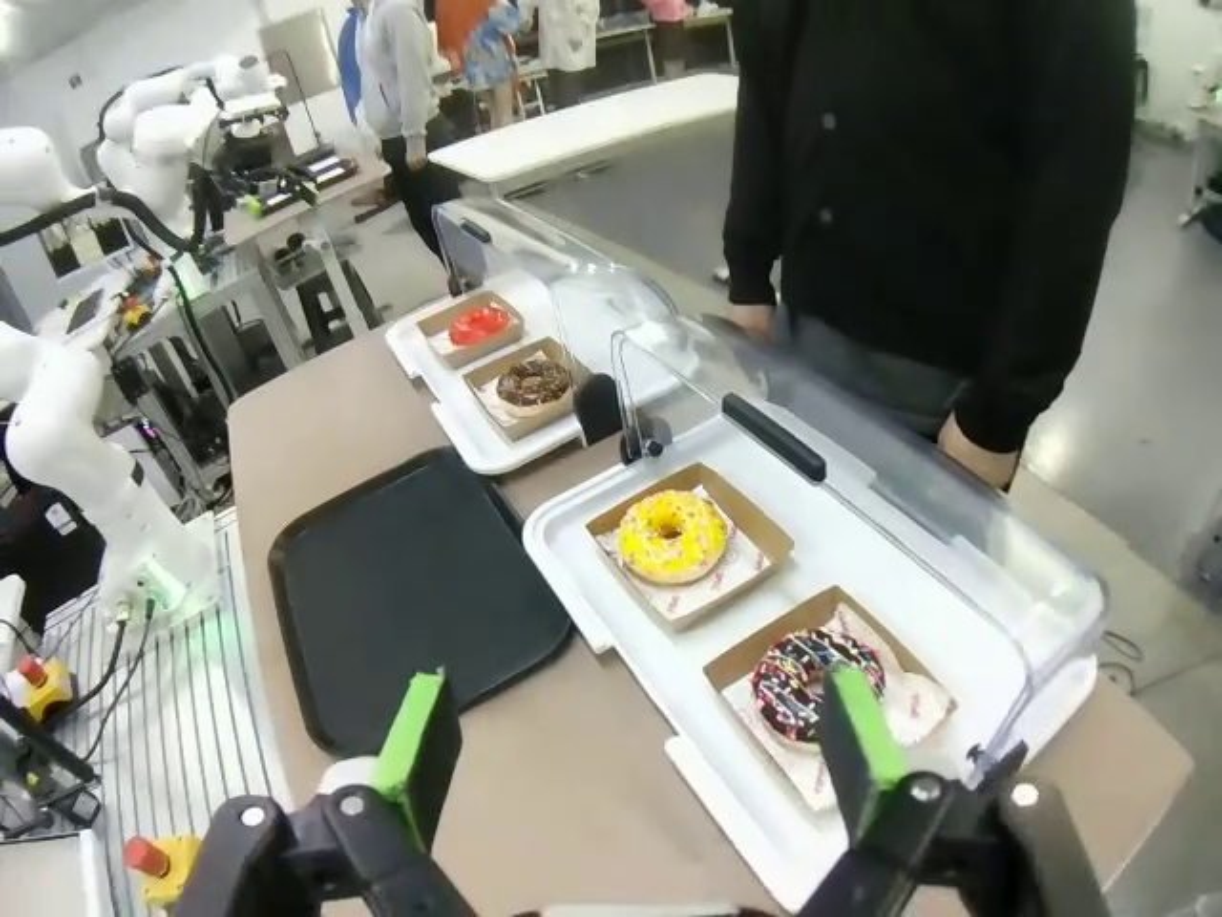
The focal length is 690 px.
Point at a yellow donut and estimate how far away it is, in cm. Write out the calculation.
Position in the image: (673, 533)
Edges: (619, 537), (726, 537)
Apparent span = 726 - 619 = 107 px
True span ≈ 9.2 cm
Distance = focal length × true span / apparent span = 690 × 9.2 / 107 = 59.3 cm
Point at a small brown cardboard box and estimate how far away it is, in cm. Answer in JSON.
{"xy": [745, 514], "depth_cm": 60.2}
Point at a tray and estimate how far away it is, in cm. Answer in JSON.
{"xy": [787, 841], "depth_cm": 40.1}
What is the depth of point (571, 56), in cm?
330.1
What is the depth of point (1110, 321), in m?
2.110
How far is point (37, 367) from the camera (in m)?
0.655
